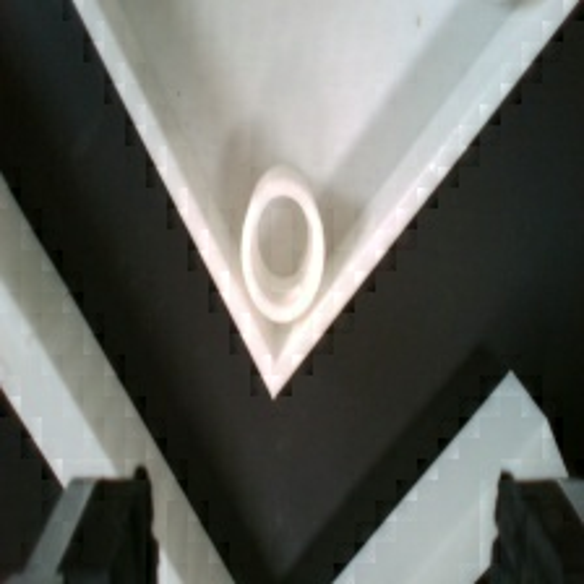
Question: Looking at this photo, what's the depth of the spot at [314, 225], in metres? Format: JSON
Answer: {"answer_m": 0.162}

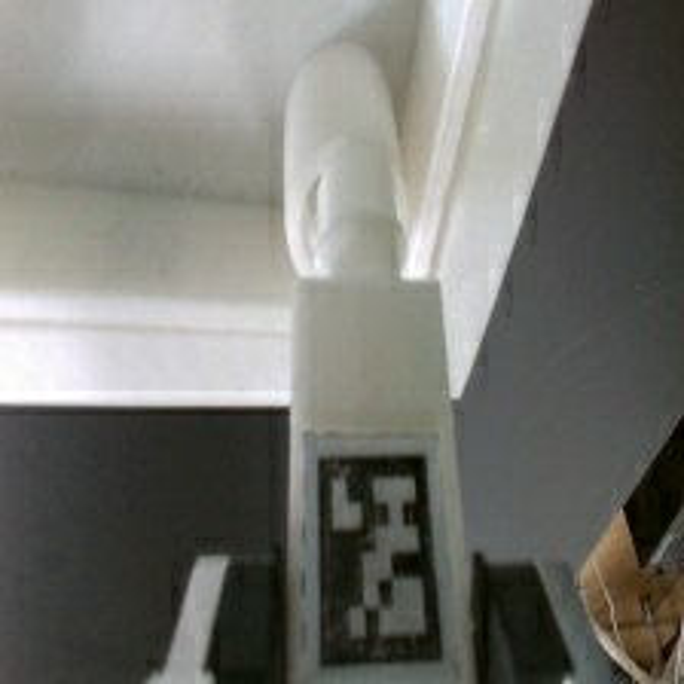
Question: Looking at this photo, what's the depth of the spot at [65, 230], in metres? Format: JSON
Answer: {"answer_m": 0.135}

